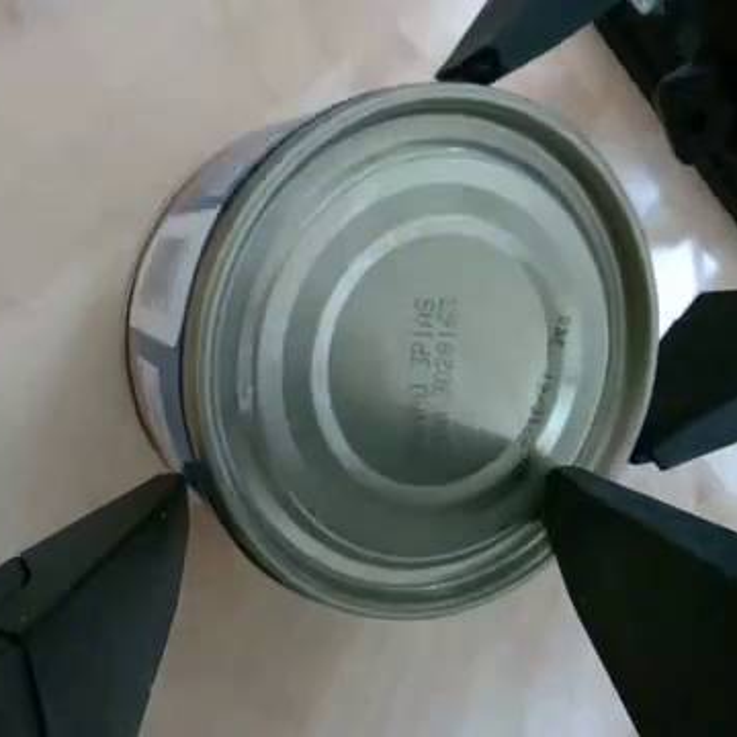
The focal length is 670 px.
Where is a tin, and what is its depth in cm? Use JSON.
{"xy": [392, 336], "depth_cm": 10.3}
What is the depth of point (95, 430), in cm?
12.5
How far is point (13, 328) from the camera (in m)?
0.122
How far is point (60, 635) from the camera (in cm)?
6.4
